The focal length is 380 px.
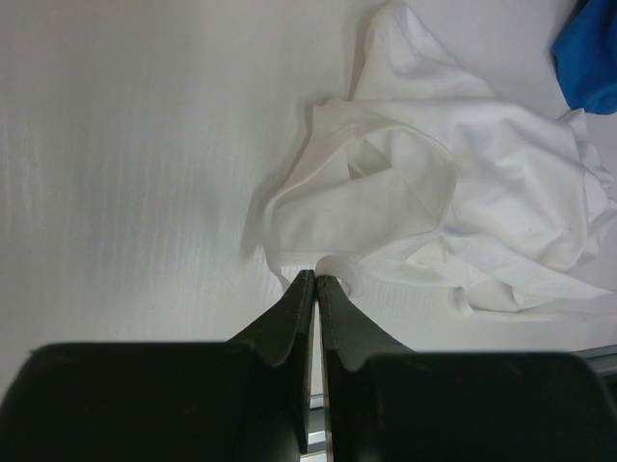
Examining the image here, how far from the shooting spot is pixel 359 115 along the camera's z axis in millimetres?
211

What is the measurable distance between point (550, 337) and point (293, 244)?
0.308 meters

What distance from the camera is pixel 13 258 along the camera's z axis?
16.4cm

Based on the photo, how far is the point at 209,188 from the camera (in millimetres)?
193

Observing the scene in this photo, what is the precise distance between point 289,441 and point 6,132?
0.551 feet

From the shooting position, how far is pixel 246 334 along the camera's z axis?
86 millimetres

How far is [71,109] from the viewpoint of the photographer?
160mm

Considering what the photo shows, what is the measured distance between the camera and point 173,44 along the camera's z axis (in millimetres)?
171

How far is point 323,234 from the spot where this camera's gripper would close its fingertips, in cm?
5.8

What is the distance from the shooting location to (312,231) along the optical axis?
0.204 m

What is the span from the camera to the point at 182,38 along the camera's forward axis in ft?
0.564

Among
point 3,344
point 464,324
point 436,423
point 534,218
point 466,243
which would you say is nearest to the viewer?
point 436,423

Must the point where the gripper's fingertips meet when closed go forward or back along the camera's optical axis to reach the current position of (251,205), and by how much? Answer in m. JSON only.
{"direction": "forward", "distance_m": 0.055}

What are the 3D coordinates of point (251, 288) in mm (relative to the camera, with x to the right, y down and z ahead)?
(-36, 32, 216)

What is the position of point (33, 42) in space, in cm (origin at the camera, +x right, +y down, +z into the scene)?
(-11.3, -7.6, 15.0)

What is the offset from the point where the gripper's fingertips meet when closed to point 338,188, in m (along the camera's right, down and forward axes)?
(0.013, -0.043, 0.057)

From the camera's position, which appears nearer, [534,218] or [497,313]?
[534,218]

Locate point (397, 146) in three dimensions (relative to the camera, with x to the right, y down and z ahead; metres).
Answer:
(0.048, -0.048, 0.213)

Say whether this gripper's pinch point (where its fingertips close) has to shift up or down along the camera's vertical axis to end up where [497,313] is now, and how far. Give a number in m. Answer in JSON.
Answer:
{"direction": "down", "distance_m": 0.050}

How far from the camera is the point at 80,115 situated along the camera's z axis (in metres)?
0.162

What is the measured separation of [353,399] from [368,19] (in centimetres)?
21.5

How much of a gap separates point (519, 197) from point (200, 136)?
8.09 inches

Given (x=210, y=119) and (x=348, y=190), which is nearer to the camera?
(x=210, y=119)

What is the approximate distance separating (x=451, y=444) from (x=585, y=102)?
13.88 inches

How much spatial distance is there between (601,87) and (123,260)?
347 millimetres

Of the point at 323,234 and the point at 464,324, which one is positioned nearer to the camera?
the point at 323,234

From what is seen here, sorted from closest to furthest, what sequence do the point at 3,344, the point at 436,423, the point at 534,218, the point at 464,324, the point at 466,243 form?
1. the point at 436,423
2. the point at 3,344
3. the point at 466,243
4. the point at 534,218
5. the point at 464,324
